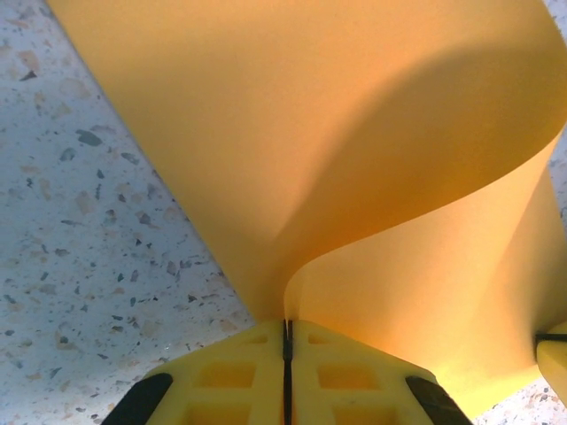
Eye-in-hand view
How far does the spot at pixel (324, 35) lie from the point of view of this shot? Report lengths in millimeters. 80 mm.
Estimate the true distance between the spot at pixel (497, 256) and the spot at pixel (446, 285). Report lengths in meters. Just about 0.020 m.
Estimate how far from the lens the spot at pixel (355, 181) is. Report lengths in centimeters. Maybe 9.1 cm.
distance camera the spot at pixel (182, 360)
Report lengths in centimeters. Its depth is about 6.7 cm.
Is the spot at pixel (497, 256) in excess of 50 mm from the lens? yes
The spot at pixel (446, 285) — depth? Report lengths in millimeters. Maybe 103 mm.
